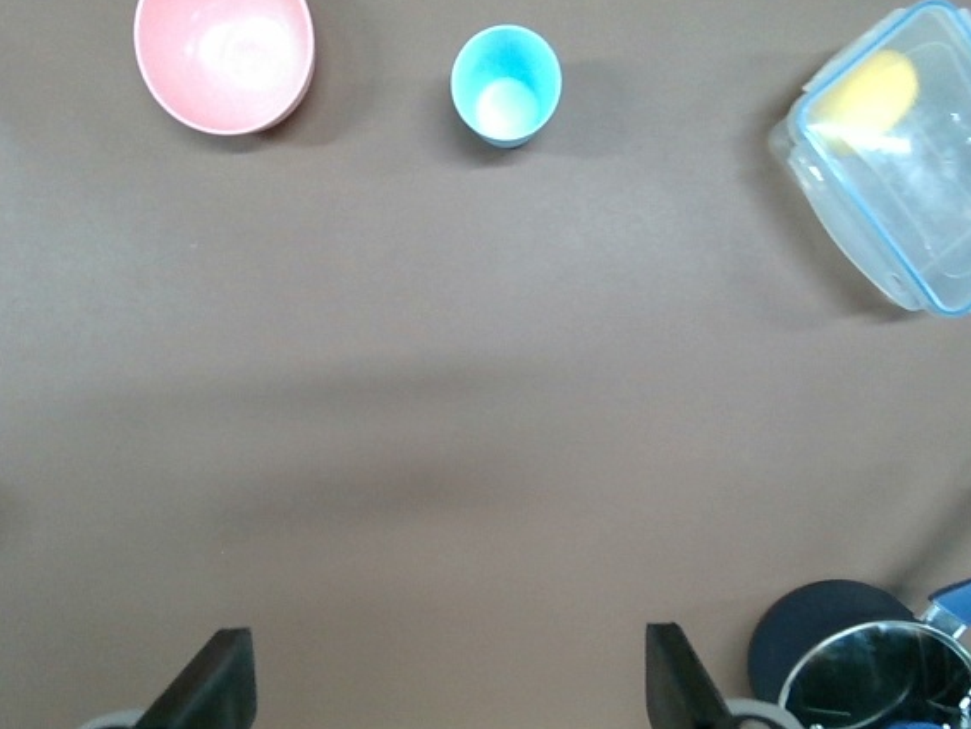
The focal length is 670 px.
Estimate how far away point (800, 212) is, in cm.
55.3
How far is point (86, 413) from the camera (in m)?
0.602
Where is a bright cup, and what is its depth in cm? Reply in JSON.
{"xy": [224, 43], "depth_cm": 53.5}
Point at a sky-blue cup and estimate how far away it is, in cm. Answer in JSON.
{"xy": [506, 74], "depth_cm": 53.7}
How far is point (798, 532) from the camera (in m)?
0.597
